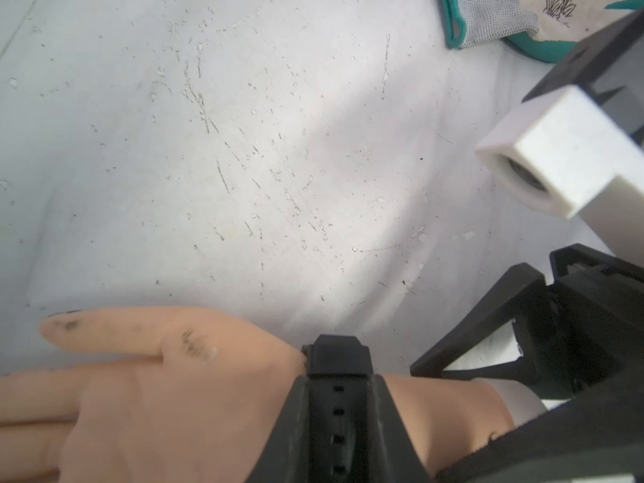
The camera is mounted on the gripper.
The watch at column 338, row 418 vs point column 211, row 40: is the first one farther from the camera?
No.

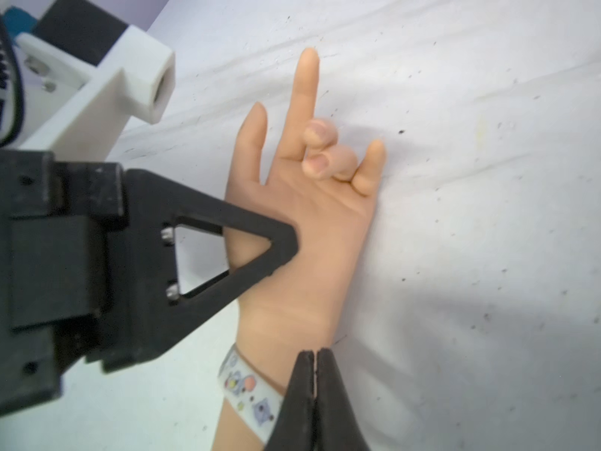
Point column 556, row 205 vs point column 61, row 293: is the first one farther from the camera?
Yes.

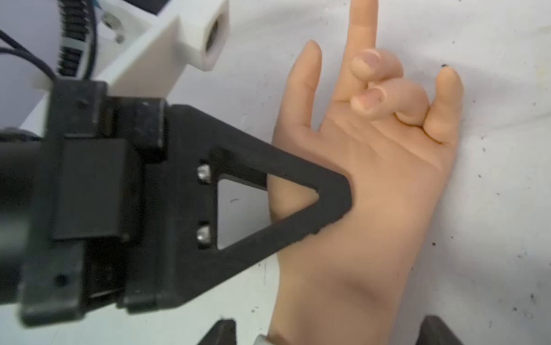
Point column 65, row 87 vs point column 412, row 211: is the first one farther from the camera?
No.

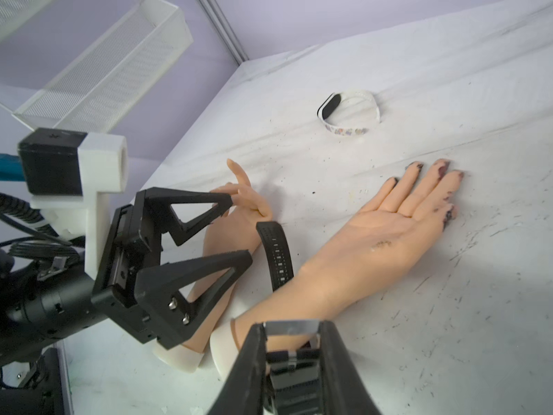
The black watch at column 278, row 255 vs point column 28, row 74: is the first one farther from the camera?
No.

